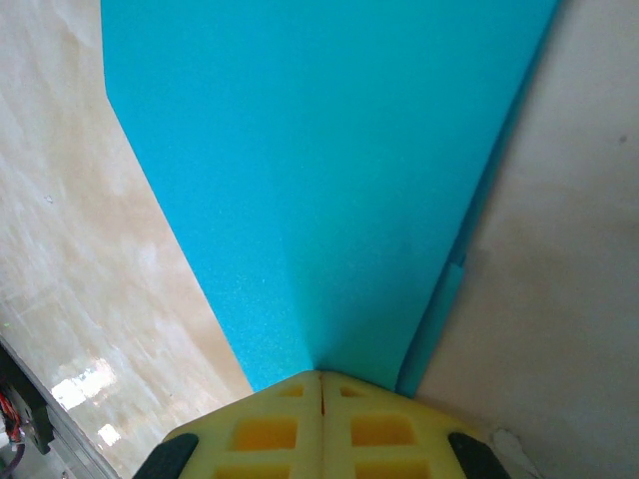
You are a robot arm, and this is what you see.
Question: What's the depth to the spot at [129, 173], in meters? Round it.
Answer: Roughly 0.12m.

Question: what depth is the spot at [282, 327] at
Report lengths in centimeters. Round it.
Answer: Roughly 9cm.

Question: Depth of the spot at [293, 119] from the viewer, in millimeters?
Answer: Roughly 72mm.

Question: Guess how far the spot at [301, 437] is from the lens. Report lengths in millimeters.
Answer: Roughly 63mm.

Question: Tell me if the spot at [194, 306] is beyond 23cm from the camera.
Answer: No.

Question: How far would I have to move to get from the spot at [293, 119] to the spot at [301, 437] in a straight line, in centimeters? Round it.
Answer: Roughly 5cm.

